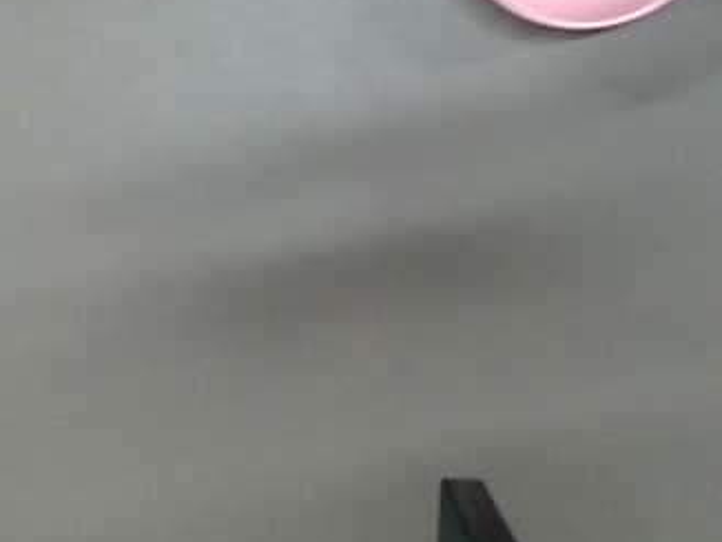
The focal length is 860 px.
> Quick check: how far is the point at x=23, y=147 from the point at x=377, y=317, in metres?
0.240
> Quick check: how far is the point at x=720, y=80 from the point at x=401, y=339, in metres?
0.234
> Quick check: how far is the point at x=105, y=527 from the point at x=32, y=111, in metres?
0.273
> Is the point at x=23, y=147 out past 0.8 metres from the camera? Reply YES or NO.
NO.
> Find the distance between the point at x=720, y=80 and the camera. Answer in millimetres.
502
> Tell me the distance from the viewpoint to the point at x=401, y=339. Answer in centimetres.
53.3
